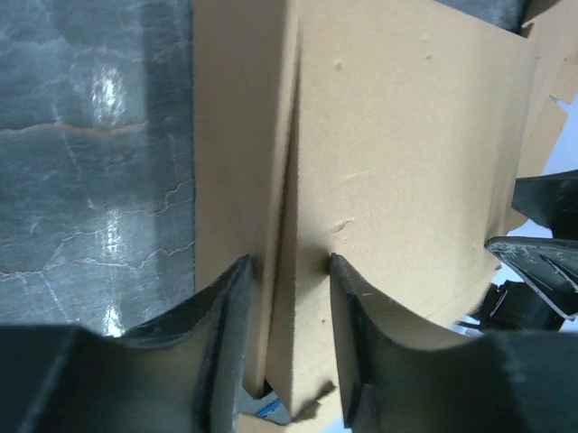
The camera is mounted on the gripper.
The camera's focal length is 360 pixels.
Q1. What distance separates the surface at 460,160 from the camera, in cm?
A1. 21.6

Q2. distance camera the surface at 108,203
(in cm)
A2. 15.1

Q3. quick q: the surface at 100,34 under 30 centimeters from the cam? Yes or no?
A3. yes

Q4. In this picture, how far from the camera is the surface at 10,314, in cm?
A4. 14.1

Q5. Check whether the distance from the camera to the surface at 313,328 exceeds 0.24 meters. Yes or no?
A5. no

